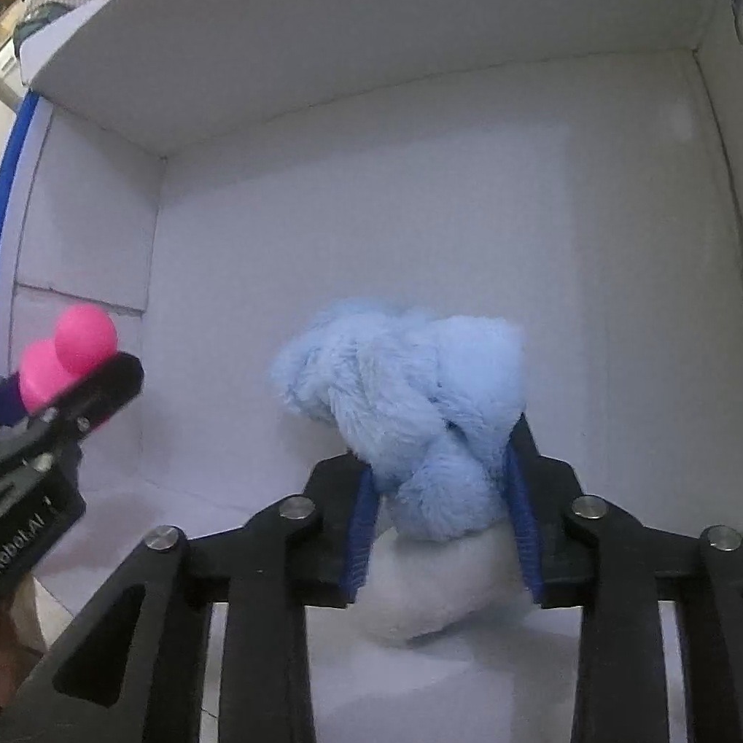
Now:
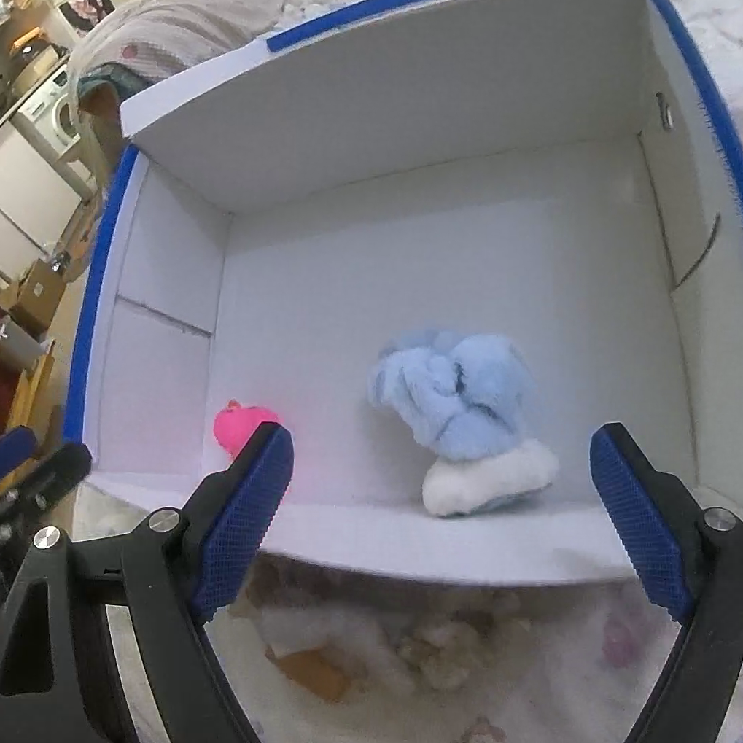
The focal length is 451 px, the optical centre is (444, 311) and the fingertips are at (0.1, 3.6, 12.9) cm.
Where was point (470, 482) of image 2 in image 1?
[439, 582]
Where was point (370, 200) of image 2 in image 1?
[329, 129]
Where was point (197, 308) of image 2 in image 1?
[120, 277]
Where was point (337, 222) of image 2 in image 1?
[286, 159]
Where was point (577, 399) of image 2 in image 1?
[600, 420]
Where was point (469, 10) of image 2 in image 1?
out of view
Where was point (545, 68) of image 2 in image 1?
out of view
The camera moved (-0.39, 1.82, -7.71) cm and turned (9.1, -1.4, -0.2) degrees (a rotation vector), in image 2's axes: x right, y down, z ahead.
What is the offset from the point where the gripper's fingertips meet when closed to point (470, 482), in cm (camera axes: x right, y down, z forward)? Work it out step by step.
Same point in image 1: (439, 582)
Lens distortion: noticeable, but triangulation still works here
With the camera's turn undone = (439, 582) rotated by (-9.1, 1.4, 0.2) degrees = (449, 691)
Shift in y = 691 − 482 = 209 px
Pixels from centre = 691 − 311 = 380 px
Depth = (focal length × move down − pixels from centre × move ahead) / shift = (451 × 1.82 − 380 × (-7.71)) / 209 = (820.82 − (-2929.8)) / 209 = 3750.62 / 209 = 17.9 cm
Right of the camera ≈ 1.1 cm
Down from the camera ≈ 7.2 cm
From the fingertips = (right, down, depth) − fingertips = (1.1, 7.2, 17.9) − (0.1, 3.6, 12.9) = (1.0, 3.6, 5.0) cm
If I closed now, would that point be between the fingertips? no
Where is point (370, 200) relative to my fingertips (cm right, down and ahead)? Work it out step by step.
Same point in image 1: (329, 129)
Lens distortion: too large to triangulate
Depth ≈ 30.3 cm
Right of the camera ≈ -5.2 cm
Down from the camera ≈ -7.6 cm
From the fingertips = (right, down, depth) − fingertips = (-5.2, -7.6, 30.3) − (0.1, 3.6, 12.9) = (-5.3, -11.2, 17.4) cm
If I closed now, would that point be between the fingertips? no
